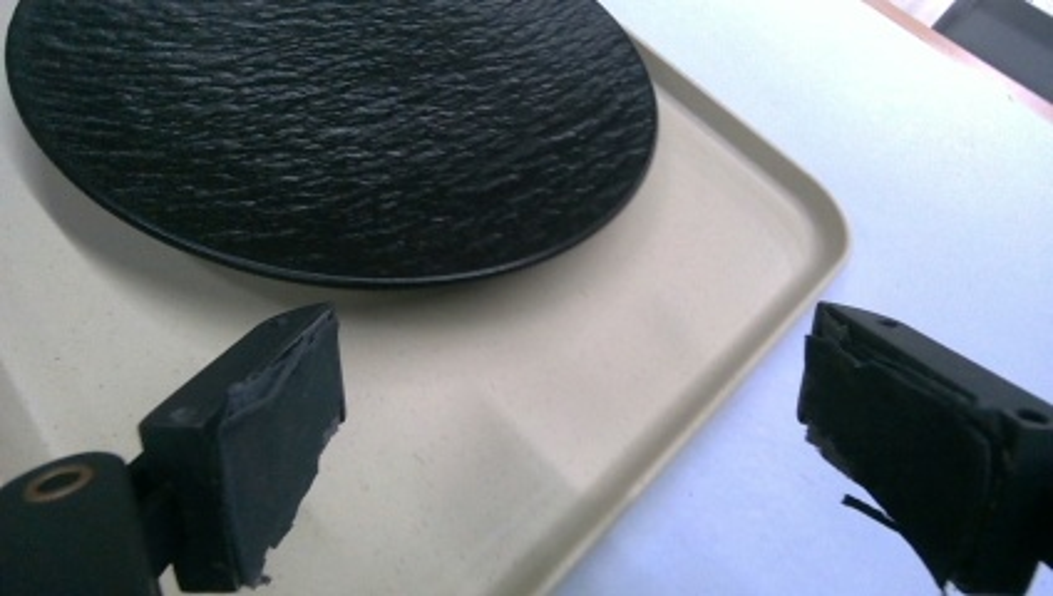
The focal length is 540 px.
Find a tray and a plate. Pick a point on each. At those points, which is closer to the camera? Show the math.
Tray: at (746, 286), depth: about 20.0 cm
Plate: at (336, 122), depth: about 17.6 cm
Compare the depths: 17.6 < 20.0
Closer: plate
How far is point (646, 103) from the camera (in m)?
0.212
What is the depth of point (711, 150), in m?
0.238
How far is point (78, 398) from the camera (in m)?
0.130
